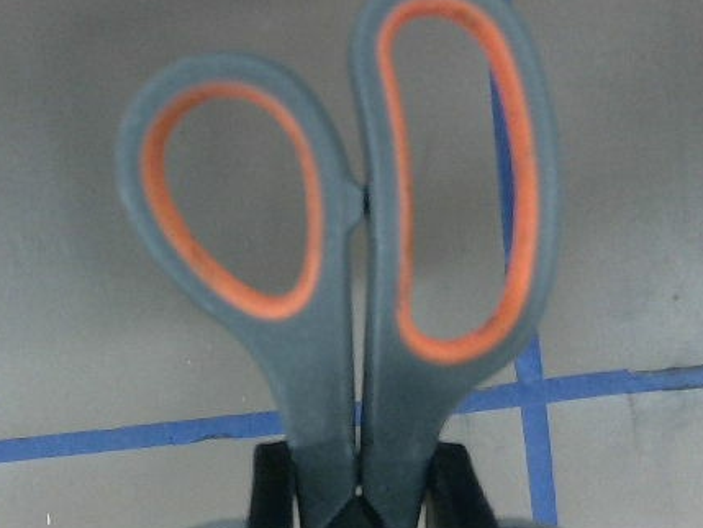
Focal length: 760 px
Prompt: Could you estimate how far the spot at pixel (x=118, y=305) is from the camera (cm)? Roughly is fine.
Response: about 30 centimetres

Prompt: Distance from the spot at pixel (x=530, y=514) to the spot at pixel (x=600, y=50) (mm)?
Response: about 181 millimetres

